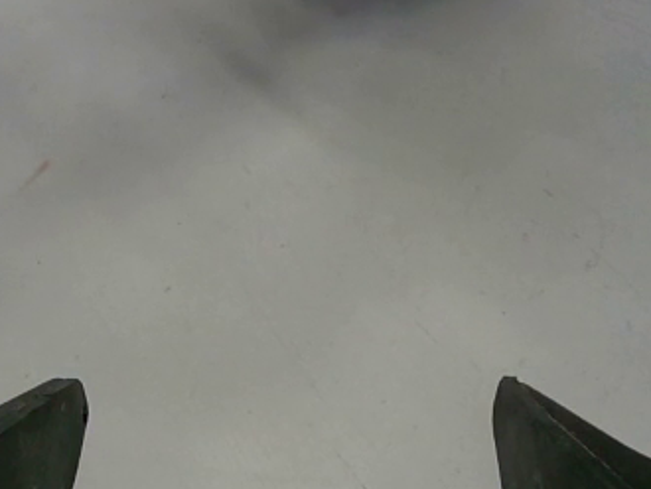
Tell me the distance from the viewpoint to the spot at (646, 318).
=> It's roughly 11.4 inches from the lens.
Tell me the distance between the camera and the spot at (279, 215).
=> Looks like 15.9 inches.
Give the depth of the spot at (273, 12) relative to the camera.
=> Somewhere near 19.2 inches.
Which is nearer in depth, the spot at (484, 18) or the spot at (567, 379)?
=> The spot at (567, 379) is the nearer one.
